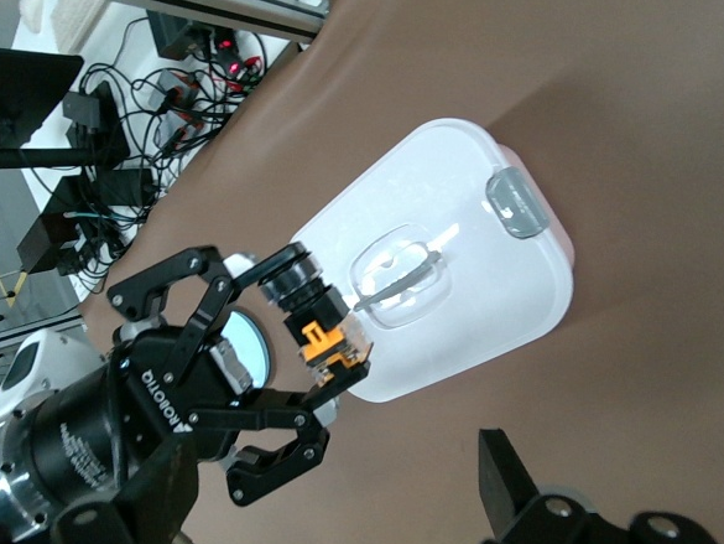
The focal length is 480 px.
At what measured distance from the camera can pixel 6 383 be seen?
0.30 m

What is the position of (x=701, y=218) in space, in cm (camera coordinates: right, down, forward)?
(34.5, -5.4, 47.6)

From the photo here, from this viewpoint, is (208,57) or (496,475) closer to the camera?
(496,475)

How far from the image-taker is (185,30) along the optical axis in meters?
0.82

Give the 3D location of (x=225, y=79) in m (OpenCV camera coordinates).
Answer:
(-0.236, -0.333, 0.824)

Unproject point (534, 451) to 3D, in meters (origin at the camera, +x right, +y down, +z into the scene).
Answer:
(0.232, 0.242, 0.642)

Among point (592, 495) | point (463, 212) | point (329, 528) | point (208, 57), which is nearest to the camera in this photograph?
point (463, 212)

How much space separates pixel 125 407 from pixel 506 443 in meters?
0.20

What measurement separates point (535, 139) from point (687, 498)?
448 millimetres

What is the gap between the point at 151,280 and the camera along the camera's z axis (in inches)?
10.12

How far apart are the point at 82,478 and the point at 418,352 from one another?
1.172 feet

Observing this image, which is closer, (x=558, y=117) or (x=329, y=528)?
(x=558, y=117)

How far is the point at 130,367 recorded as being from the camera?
252 mm

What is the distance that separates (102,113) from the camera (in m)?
1.10

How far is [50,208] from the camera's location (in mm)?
1253

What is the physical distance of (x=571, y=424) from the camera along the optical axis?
604 mm

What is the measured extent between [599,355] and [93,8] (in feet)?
3.87

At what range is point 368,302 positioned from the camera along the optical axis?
55.3 cm

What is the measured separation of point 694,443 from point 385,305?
1.234 ft

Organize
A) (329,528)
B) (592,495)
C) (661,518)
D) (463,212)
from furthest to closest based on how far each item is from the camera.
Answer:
1. (329,528)
2. (592,495)
3. (463,212)
4. (661,518)

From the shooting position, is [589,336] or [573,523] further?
[589,336]

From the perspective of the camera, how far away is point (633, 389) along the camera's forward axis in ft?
1.81

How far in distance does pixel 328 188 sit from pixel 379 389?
33.2cm
